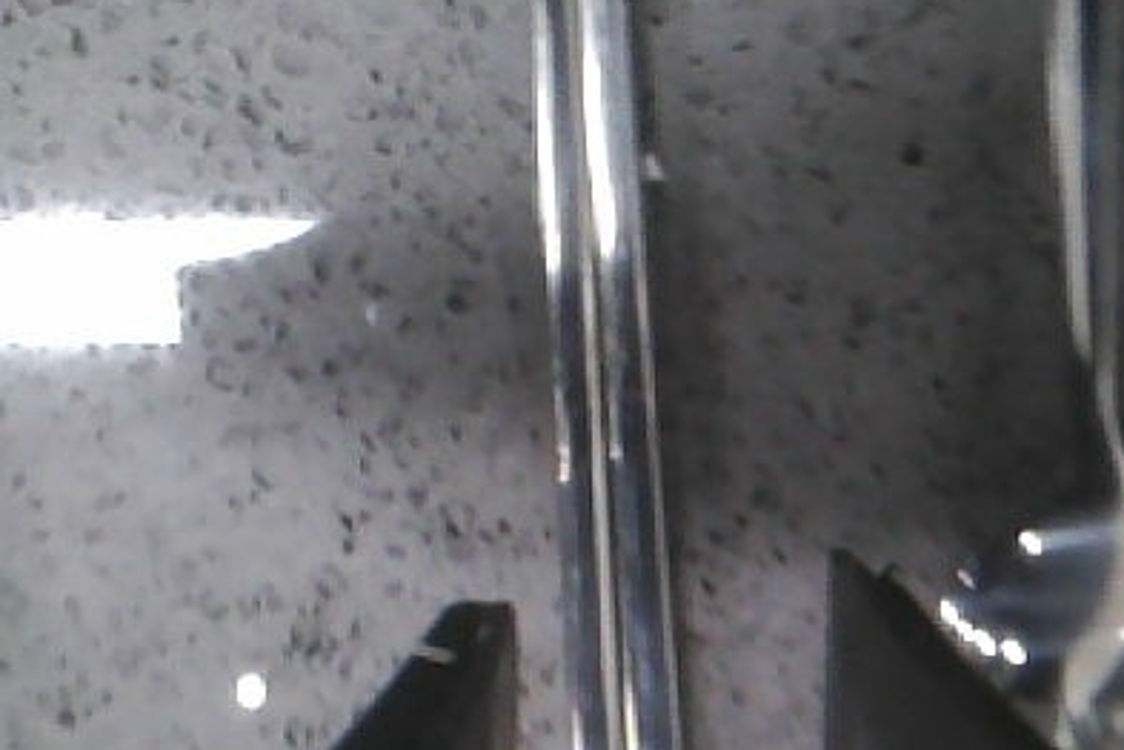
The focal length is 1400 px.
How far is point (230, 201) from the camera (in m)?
0.157
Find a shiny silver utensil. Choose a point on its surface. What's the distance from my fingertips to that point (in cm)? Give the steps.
Where the fingertips would meet: at (690, 703), depth: about 11.7 cm
Shiny silver utensil: at (590, 147), depth: about 15.8 cm
Ahead = object depth - fingertip depth = 15.8 - 11.7 = 4.1 cm
Right of the fingertips: about -1.0 cm
Down from the fingertips: about -5.1 cm
Straight-line distance = sqrt(ahead^2 + right^2 + down^2) = sqrt(4.1^2 + (-1.0)^2 + (-5.1)^2) = 6.6 cm
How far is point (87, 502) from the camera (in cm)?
16.4
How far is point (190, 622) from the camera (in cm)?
16.8
